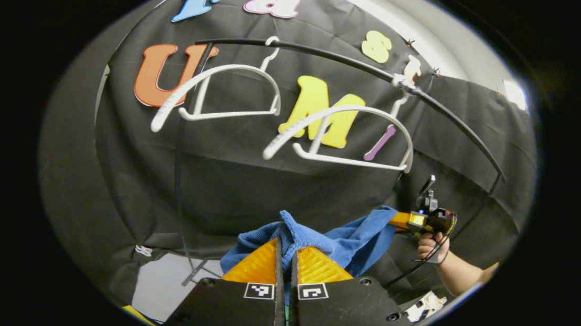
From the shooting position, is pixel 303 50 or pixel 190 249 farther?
pixel 190 249

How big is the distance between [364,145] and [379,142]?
0.287 ft

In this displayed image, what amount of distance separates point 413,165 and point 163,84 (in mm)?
1311

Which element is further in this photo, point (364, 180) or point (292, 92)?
point (364, 180)

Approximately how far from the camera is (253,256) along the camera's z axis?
0.333 feet

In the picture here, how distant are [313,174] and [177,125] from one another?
1.998ft

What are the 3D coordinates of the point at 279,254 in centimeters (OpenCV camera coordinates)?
(-0.8, 7.5, 10.4)

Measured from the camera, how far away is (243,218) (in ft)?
2.510

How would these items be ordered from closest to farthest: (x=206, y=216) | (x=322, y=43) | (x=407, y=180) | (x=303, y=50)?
(x=303, y=50), (x=322, y=43), (x=206, y=216), (x=407, y=180)

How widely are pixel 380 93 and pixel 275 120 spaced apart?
539 mm

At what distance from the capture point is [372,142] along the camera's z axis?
0.752 metres

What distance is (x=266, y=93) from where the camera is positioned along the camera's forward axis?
53.2 centimetres

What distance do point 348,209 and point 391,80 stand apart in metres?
0.847

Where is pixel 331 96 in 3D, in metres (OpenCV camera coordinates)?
(0.166, -0.308, 0.613)

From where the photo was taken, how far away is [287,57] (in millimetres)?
491

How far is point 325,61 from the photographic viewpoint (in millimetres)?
534

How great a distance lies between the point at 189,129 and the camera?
1.649 ft

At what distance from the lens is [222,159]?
0.594m

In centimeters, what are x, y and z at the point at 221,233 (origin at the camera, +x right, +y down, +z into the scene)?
(-37.6, 43.7, 78.5)

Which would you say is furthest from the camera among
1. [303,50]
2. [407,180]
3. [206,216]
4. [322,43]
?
[407,180]

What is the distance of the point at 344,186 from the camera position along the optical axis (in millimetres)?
821

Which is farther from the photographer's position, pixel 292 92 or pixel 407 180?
pixel 407 180

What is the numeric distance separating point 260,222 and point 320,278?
2.621ft
